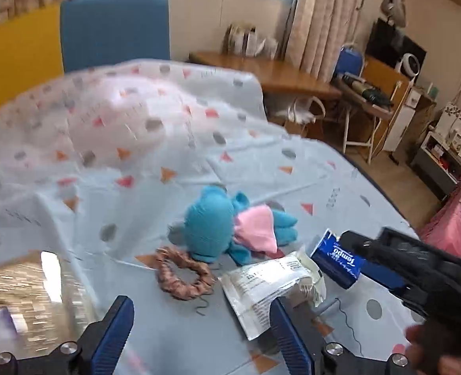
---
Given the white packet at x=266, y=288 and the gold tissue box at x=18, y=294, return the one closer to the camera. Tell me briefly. The gold tissue box, by the look of it.
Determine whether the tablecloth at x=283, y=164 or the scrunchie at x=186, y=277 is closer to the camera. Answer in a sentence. The scrunchie is in front.
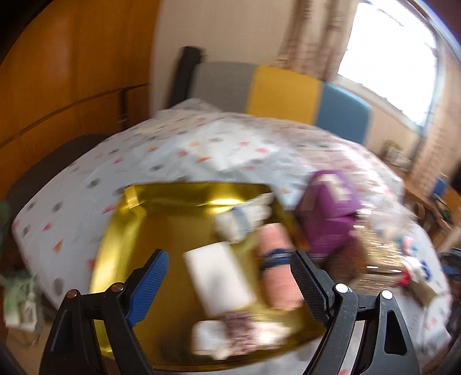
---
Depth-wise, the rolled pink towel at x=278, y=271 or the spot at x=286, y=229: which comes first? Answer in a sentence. The nearer one is the rolled pink towel at x=278, y=271.
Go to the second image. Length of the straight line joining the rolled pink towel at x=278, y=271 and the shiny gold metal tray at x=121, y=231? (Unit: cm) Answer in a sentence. My estimate is 24.8 centimeters.
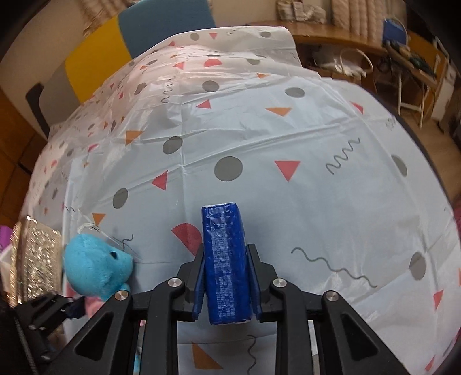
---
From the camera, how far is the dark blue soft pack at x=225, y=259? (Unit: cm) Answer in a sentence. It's 9.3 centimeters away.
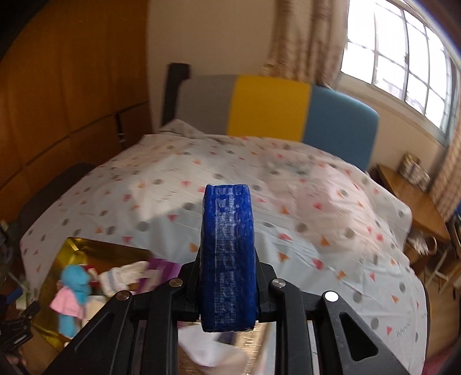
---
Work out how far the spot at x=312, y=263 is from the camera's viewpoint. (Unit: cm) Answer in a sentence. I'd say 36.4 centimeters.
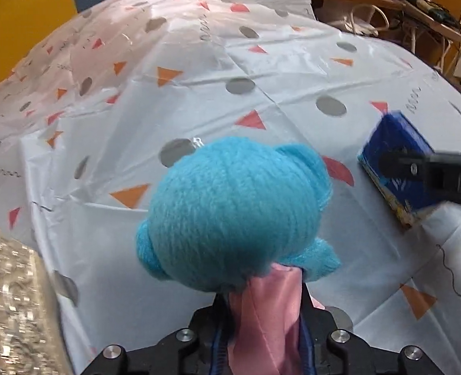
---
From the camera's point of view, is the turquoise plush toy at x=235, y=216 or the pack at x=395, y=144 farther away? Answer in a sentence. The pack is more distant.
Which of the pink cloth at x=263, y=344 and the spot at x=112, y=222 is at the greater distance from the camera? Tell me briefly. The spot at x=112, y=222, I'd say.
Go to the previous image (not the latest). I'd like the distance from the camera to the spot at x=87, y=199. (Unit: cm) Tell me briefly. Roughly 50.5 centimeters from the viewpoint.
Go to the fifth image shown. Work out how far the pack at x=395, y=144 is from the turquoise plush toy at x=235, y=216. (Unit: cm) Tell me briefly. About 13.3 centimeters, straight-line.
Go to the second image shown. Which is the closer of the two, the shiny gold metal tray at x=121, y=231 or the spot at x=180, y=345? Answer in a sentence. That's the spot at x=180, y=345.
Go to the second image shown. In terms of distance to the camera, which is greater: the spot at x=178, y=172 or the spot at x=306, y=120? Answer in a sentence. I think the spot at x=306, y=120.
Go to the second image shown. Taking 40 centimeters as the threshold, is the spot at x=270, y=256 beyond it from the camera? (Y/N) N
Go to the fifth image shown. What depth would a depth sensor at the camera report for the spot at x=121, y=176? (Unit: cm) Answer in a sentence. Its depth is about 19.7 centimeters.
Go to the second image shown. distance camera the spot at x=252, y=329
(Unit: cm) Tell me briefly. Maybe 14.7 centimeters.
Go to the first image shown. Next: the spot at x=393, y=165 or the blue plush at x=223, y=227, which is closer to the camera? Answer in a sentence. I'd say the blue plush at x=223, y=227.
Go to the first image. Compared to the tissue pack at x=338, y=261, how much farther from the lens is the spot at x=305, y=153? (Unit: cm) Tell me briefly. About 22.7 centimeters further away.
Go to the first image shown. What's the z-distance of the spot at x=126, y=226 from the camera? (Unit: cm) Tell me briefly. 29.2 centimeters, roughly.
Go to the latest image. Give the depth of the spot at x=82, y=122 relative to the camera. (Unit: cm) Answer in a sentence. It's about 24.2 centimeters away.
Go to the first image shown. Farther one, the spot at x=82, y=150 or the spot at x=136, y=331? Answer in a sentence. The spot at x=82, y=150 lies farther out.
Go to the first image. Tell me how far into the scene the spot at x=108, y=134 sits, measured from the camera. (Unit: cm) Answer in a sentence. It's roughly 41.3 centimeters from the lens.
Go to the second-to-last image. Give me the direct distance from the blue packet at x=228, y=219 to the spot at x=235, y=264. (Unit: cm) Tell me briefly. About 2.2 centimeters.
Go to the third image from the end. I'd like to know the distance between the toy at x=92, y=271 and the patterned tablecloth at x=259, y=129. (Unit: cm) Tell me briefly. About 23.3 centimeters, straight-line.
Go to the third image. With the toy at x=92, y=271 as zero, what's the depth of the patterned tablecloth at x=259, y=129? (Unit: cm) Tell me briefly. 9.3 centimeters, approximately.
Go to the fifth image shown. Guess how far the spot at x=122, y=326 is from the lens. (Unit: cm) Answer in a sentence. The depth is 13.1 centimeters.
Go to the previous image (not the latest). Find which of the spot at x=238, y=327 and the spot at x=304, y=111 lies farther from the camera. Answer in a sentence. The spot at x=304, y=111 lies farther out.
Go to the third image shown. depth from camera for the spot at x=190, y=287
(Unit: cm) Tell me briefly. 7.4 centimeters or so.
